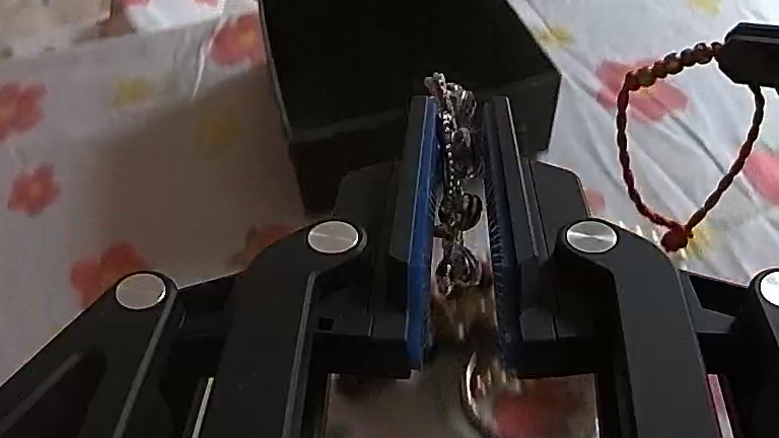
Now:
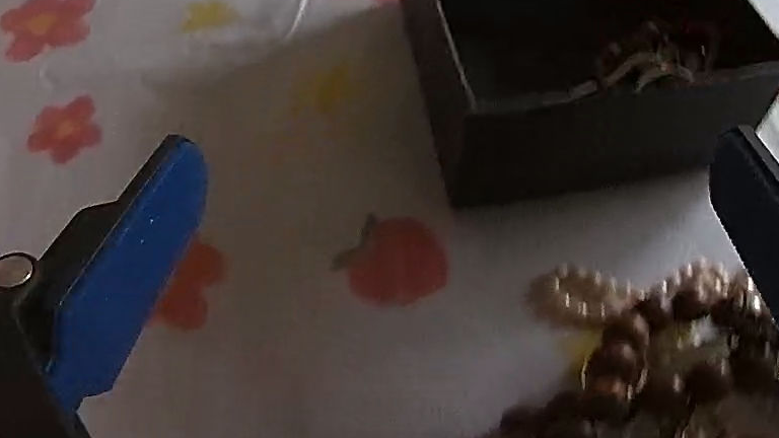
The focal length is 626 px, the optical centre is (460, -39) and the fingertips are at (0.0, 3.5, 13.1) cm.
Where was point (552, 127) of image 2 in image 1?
[354, 144]
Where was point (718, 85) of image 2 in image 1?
[494, 98]
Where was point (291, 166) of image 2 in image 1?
[196, 196]
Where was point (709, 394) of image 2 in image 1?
[488, 341]
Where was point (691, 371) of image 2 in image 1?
[472, 321]
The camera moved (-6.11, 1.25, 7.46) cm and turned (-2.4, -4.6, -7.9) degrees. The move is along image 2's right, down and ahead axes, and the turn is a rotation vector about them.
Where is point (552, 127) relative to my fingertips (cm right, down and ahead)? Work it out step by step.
In image 1: (354, 144)
Lens distortion: small
Without the rotation = (354, 144) rotated by (2.4, 4.6, 7.9) degrees = (384, 102)
Parallax in x = 384 - 552 = -168 px
Pixels from centre = 384 - 460 = -76 px
Depth = (focal length * move right - pixels from centre * move ahead) / parallax = (626 * (-6.11) - (-76) * 7.46) / (-168) = (-3824.86 - (-566.96)) / (-168) = -3257.9 / (-168) = 19.4 cm
Right of the camera ≈ 2.9 cm
Down from the camera ≈ 5.3 cm
Offset = (right, down, depth) - fingertips = (2.9, 5.3, 19.4) - (0.0, 3.5, 13.1) = (2.9, 1.8, 6.3) cm
Between the fingers? no
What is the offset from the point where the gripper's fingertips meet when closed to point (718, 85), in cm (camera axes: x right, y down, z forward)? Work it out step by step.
In image 1: (494, 98)
Lens distortion: too large to triangulate
Estimated depth ≈ 19.6 cm
Right of the camera ≈ 8.7 cm
Down from the camera ≈ 4.2 cm
Offset = (right, down, depth) - fingertips = (8.7, 4.2, 19.6) - (0.0, 3.5, 13.1) = (8.7, 0.7, 6.5) cm
Between the fingers? no
